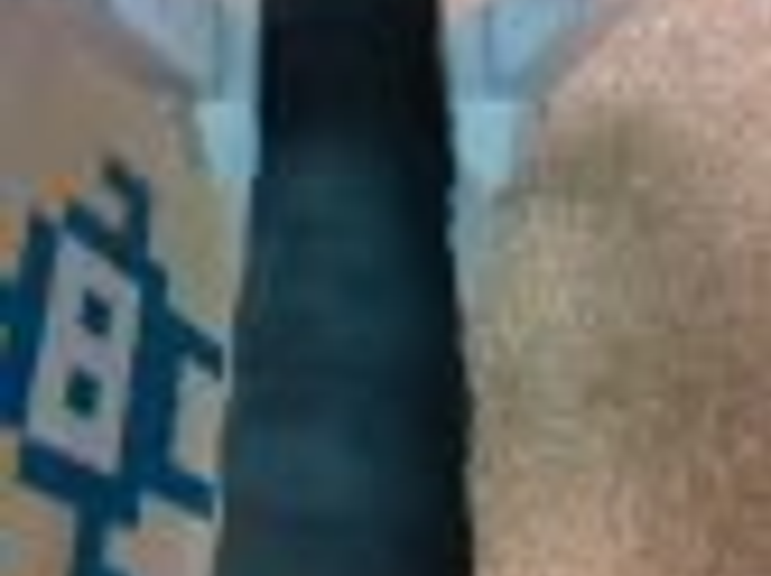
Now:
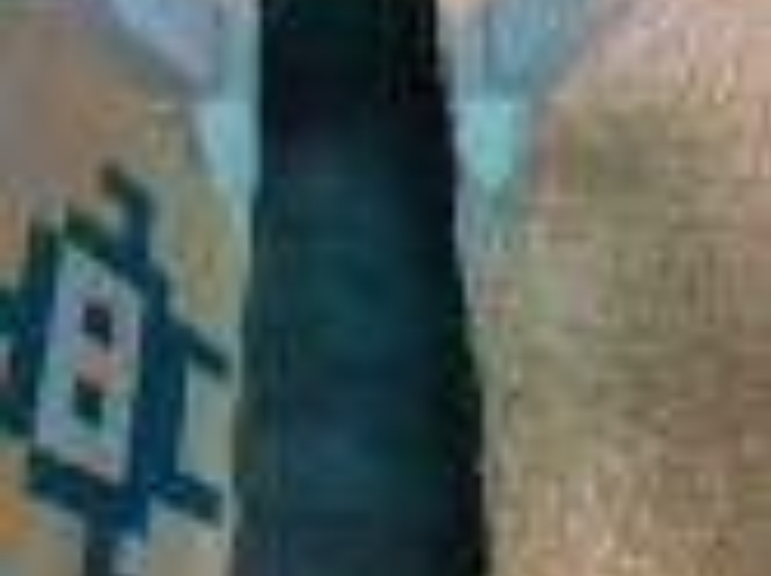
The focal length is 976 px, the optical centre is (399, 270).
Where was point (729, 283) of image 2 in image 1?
out of view
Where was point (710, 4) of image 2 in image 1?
out of view
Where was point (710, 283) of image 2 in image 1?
out of view
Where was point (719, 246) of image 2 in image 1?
out of view
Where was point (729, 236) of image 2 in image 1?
out of view
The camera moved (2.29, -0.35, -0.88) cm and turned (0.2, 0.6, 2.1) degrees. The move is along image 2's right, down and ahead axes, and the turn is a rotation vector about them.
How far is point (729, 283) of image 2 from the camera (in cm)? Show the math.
Match in image 1: out of view, so can't triangulate
Depth ≈ 25.7 cm
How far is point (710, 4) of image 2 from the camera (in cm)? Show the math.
Match in image 1: out of view, so can't triangulate
Depth ≈ 29.4 cm
